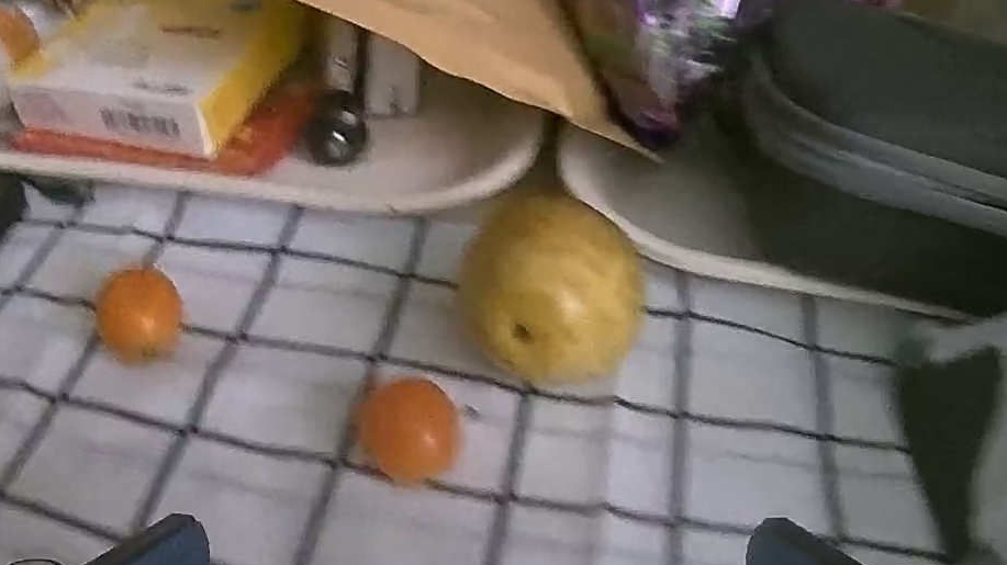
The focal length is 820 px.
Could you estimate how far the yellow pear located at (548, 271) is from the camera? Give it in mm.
215 millimetres
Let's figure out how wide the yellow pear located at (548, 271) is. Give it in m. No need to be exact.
0.05 metres
